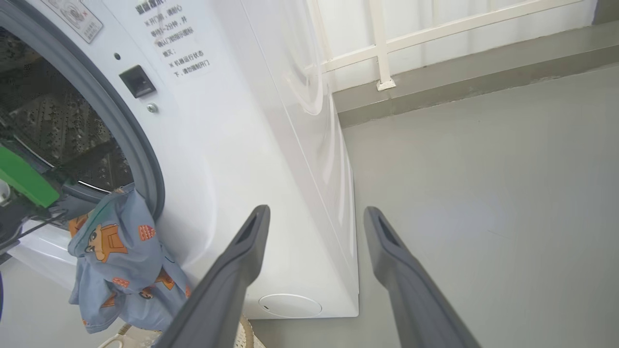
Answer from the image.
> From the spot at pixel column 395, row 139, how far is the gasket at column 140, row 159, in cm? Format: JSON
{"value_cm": 67.9}
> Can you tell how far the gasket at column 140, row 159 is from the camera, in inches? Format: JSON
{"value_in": 8.9}
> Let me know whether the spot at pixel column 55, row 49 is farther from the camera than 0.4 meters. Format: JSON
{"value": false}
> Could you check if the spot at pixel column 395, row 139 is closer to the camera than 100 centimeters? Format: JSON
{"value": true}
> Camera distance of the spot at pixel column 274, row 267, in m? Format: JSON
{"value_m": 0.298}
